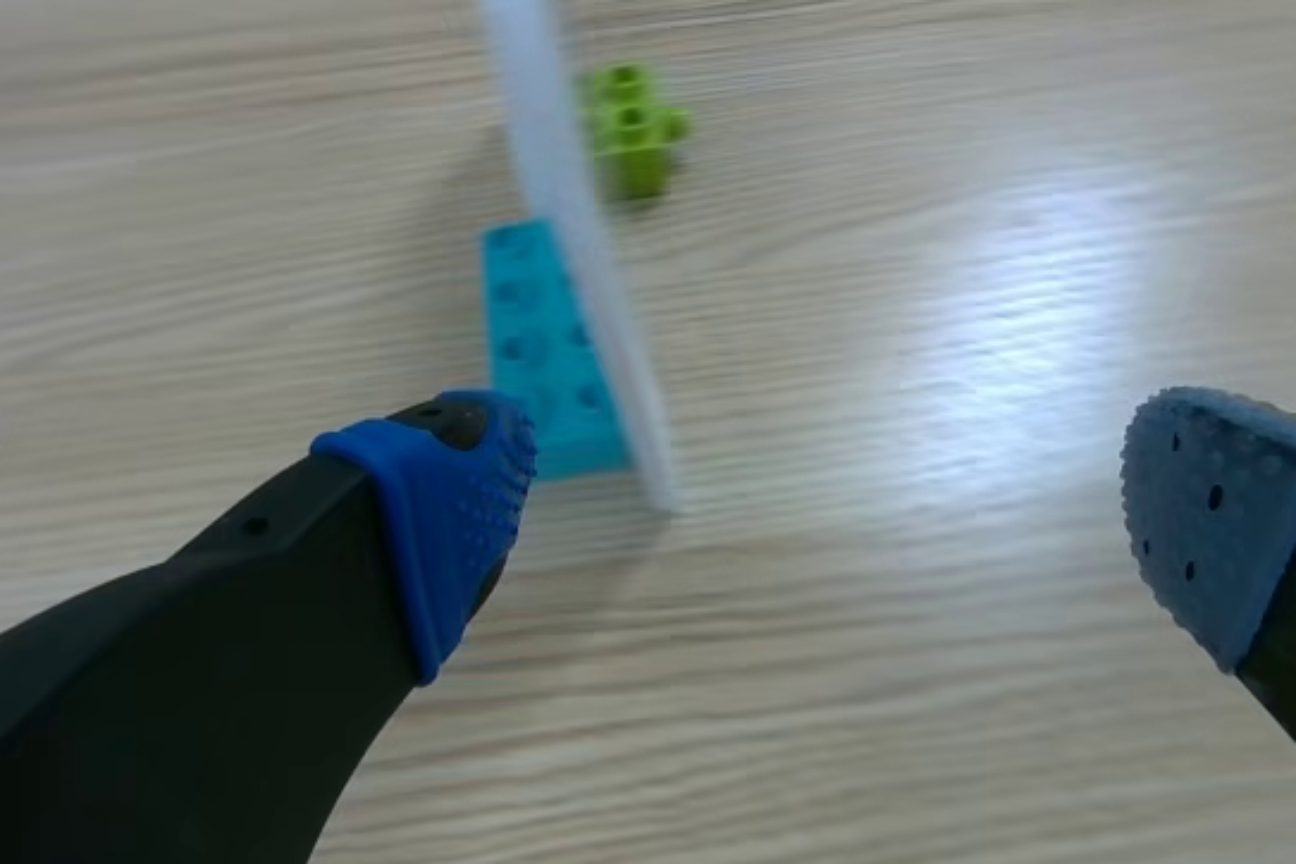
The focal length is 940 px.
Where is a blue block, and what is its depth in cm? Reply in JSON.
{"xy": [547, 368], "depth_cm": 22.0}
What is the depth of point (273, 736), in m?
0.080
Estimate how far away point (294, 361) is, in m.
0.246
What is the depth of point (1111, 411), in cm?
23.8
